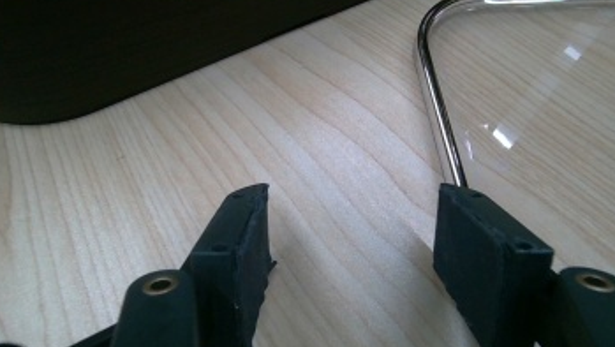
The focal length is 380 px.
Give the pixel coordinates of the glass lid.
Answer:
(582, 106)

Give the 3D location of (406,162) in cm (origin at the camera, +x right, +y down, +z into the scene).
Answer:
(3.2, -0.3, 12.5)

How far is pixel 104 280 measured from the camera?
106mm

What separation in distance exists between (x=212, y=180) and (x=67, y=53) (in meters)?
0.058

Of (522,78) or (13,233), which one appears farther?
(522,78)

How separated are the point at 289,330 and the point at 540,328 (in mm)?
58

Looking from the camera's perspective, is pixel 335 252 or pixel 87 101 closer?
pixel 335 252

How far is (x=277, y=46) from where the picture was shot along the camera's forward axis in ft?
0.520

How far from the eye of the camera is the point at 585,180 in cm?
11.9

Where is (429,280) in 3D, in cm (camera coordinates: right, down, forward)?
(3.3, 3.0, 10.3)

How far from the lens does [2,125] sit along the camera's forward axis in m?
0.138

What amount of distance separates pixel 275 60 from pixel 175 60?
3.8 centimetres

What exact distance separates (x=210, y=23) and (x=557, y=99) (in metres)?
0.130

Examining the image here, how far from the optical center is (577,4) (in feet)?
0.559

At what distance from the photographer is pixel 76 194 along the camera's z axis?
0.400ft

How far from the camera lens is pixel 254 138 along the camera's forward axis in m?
0.132

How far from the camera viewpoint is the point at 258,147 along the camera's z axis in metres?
0.130

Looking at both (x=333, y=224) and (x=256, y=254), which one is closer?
(x=256, y=254)
